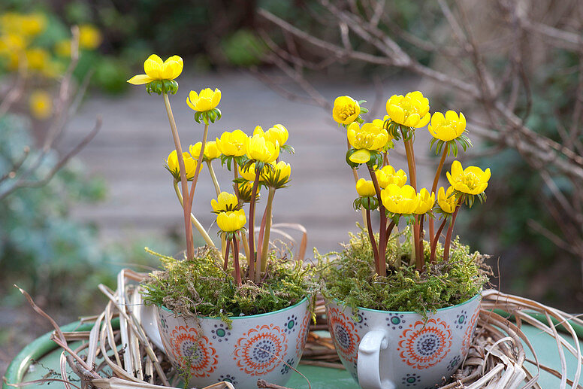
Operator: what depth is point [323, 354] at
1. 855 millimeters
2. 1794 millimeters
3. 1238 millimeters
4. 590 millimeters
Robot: 1. 855 millimeters
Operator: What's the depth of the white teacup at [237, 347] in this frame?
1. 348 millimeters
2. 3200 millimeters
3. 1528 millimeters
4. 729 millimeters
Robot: 4. 729 millimeters
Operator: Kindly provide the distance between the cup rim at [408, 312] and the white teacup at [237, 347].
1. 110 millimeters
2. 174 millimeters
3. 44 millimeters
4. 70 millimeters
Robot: 1. 110 millimeters
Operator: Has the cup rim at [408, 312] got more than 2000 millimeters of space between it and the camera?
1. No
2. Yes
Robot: 1. No
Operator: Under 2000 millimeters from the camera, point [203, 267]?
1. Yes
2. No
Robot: 1. Yes
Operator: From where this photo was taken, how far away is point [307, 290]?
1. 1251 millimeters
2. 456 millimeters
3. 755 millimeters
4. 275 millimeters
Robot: 3. 755 millimeters
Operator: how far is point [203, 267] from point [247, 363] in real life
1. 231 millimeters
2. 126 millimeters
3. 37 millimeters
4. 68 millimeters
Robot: 4. 68 millimeters
